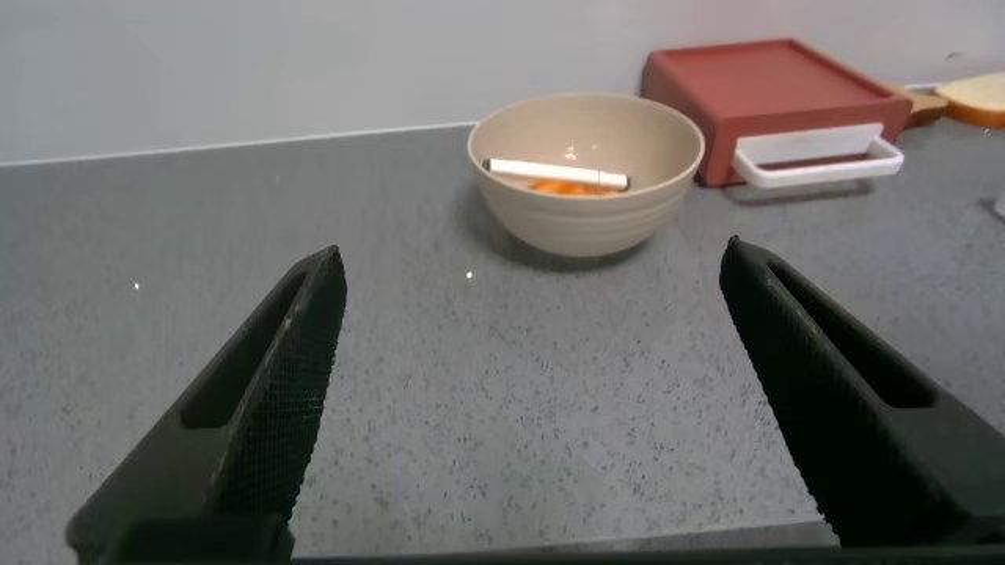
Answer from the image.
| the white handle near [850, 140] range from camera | 50.8 cm |
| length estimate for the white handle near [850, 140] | 15.7 cm |
